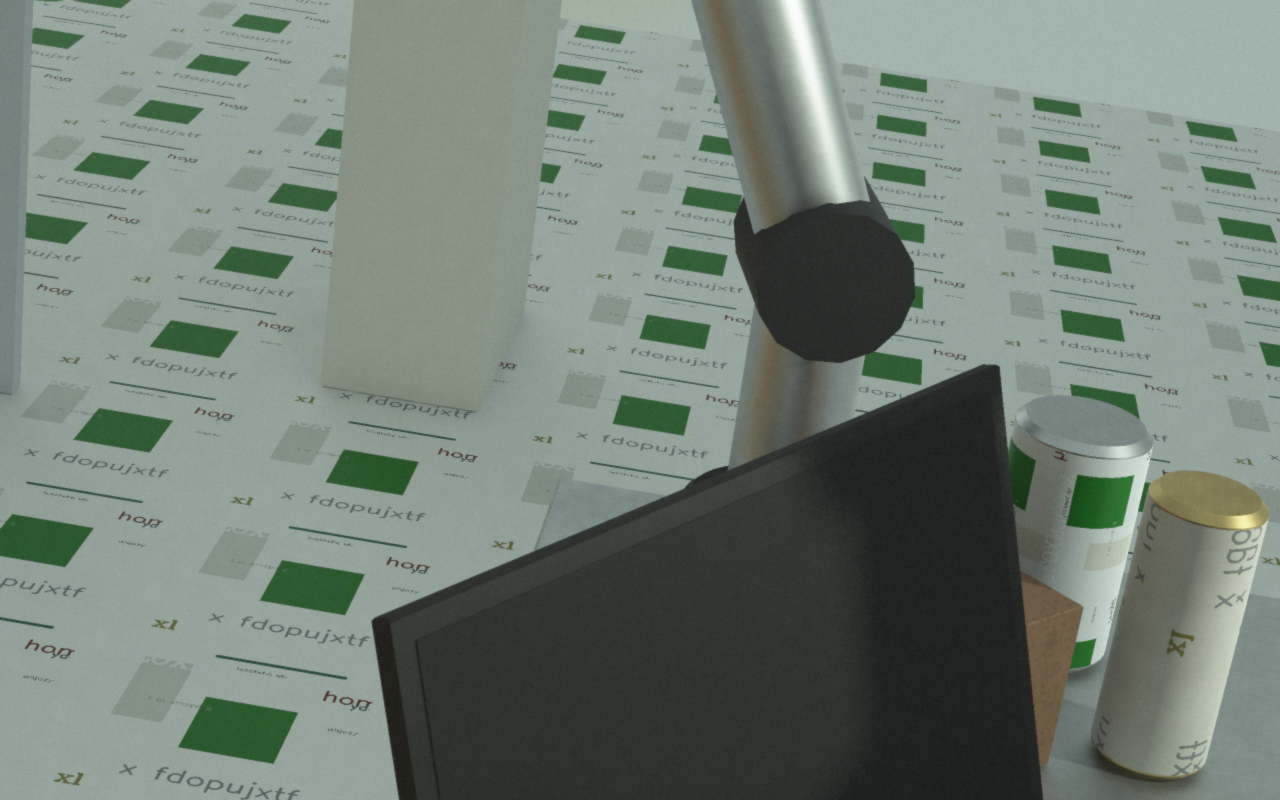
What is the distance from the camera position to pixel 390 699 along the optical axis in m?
0.731

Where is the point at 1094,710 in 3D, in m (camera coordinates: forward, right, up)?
(1.163, 0.215, -0.147)

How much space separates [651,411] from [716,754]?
2.739 meters

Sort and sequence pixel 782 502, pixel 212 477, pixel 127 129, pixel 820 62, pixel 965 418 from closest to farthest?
1. pixel 782 502
2. pixel 965 418
3. pixel 820 62
4. pixel 212 477
5. pixel 127 129

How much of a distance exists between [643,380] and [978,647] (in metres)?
2.719

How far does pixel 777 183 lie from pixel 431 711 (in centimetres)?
47.1

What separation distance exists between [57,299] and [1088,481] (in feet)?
9.038

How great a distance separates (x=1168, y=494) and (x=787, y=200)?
0.735 ft

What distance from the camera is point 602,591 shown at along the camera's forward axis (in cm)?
79.5

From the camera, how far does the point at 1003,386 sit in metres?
3.851

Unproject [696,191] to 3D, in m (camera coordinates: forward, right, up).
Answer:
(4.538, 0.104, 0.385)

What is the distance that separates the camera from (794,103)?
44.43 inches

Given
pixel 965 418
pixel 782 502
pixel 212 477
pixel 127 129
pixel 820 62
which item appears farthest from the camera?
pixel 127 129

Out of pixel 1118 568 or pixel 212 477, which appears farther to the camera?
pixel 212 477

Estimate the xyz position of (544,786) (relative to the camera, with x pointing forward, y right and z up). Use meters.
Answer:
(0.776, -0.030, -0.122)

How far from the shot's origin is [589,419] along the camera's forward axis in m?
3.525

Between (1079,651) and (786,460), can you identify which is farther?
(1079,651)

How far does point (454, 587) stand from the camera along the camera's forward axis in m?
0.749

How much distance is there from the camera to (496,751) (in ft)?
2.489

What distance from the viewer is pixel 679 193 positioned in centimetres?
451.4

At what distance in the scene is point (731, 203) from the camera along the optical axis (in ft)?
14.766

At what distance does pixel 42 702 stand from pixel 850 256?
171.8cm
